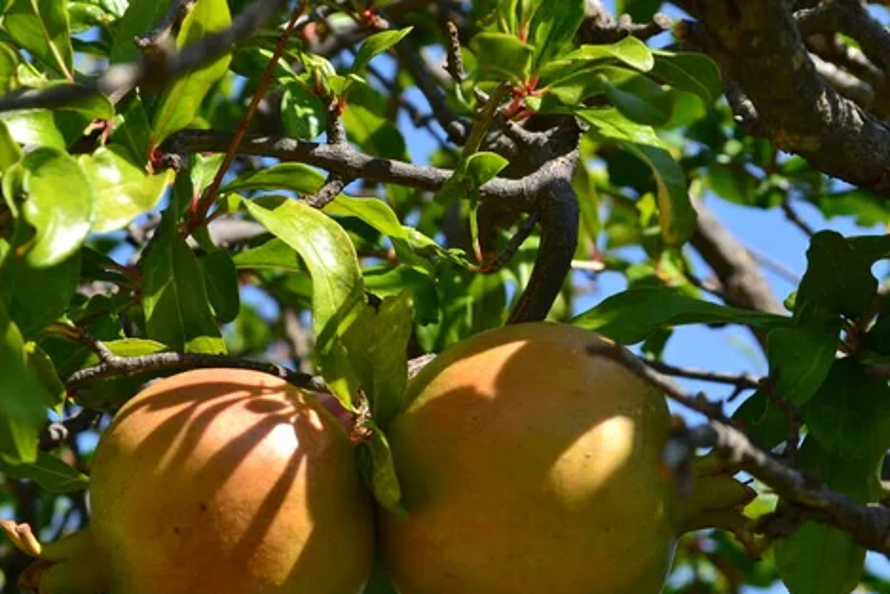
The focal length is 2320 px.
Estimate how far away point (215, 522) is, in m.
0.56
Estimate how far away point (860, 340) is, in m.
0.64
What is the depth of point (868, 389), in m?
0.63
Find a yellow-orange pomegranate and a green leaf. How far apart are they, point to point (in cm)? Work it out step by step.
Yellow-orange pomegranate: pixel (536, 494), depth: about 55.1 cm
Green leaf: pixel (665, 314), depth: about 62.6 cm
Gap across the image: about 6.1 cm
Depth gap = 62.6 - 55.1 = 7.5 cm
Straight-line distance = sqrt(gap across the image^2 + depth gap^2) = sqrt(6.1^2 + 7.5^2) = 9.7 cm
